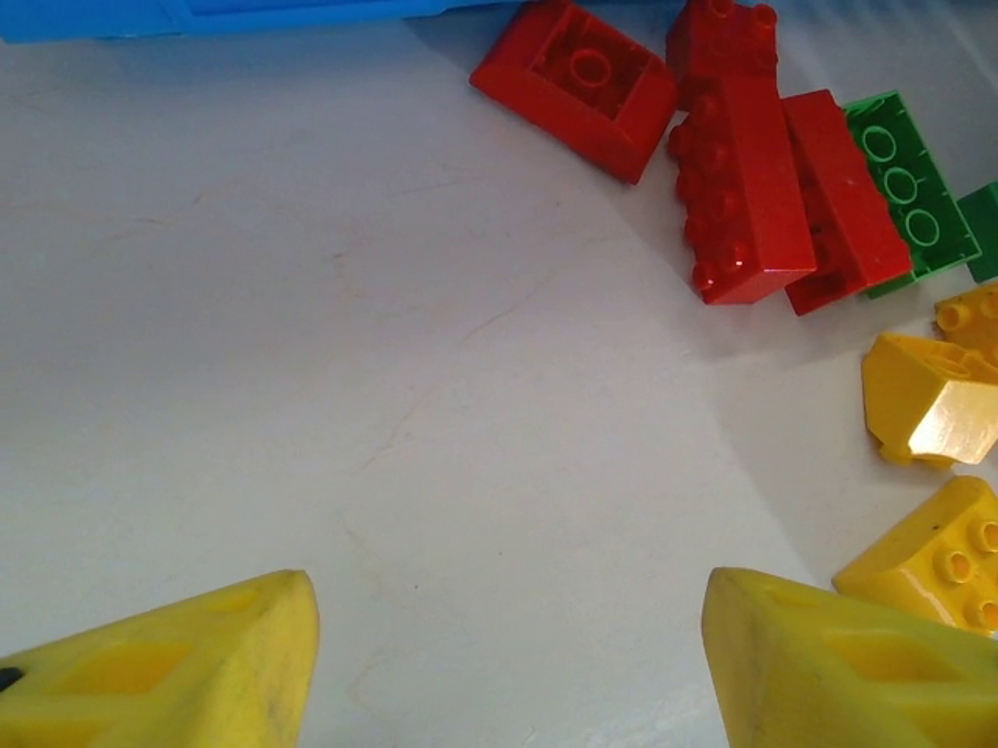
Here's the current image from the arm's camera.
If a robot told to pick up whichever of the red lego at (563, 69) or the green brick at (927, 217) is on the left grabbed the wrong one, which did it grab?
the green brick
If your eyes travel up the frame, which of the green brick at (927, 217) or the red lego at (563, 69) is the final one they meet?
the red lego
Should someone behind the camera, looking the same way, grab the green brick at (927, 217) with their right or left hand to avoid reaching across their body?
right
